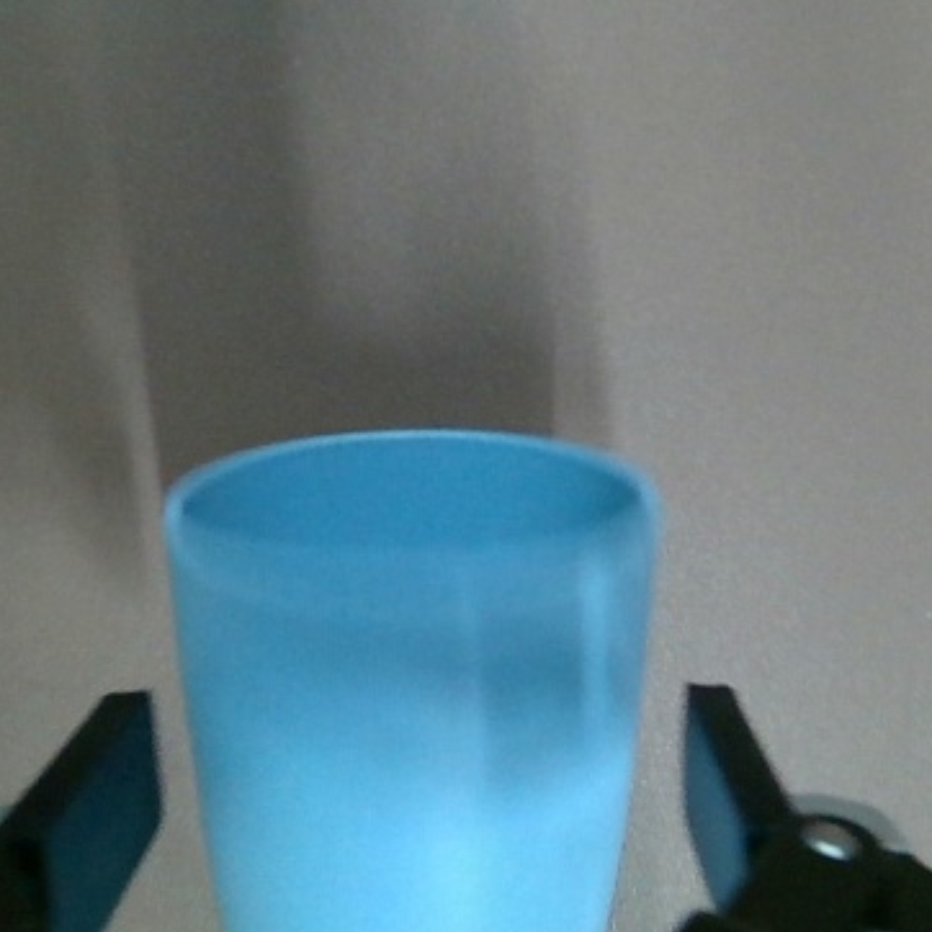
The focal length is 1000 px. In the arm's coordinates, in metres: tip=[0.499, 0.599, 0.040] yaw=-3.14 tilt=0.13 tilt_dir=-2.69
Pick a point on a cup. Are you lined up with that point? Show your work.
Cup: at (410, 608)
Going straight down, the gripper lands at: (422, 719)
Gap right in the image: about -0.004 m
Gap up in the image: about 0.030 m
Image right, in the arm's axes = (cos(yaw), sin(yaw)) = (cos(-3.14), sin(-3.14)) = (-1.000, -0.002)
Image up, in the arm's axes = (-sin(yaw), cos(yaw)) = (0.002, -1.000)
Move = gap right * image right + gap up * image up = -0.004 * (-1.000, -0.002) + 0.030 * (0.002, -1.000) = (0.004, -0.030) m
Target = tip + move = (0.499, 0.599) + (0.004, -0.030) = (0.503, 0.569) m
Length of the move = sqrt(0.004^2 + (-0.030)^2) = 0.030 m
Lined up (within 0.02 m)? 0.030 >= 0.02, so no
